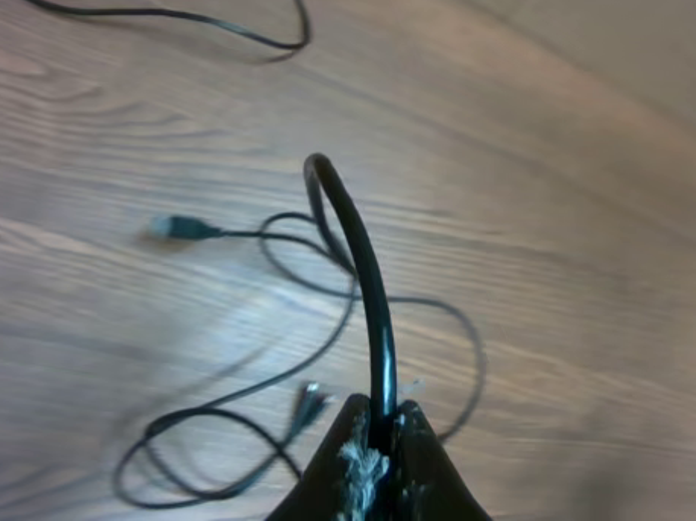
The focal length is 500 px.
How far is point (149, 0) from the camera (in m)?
0.421
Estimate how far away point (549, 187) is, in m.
0.583
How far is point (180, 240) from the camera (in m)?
0.405
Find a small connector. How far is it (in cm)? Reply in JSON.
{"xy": [178, 227], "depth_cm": 40.5}
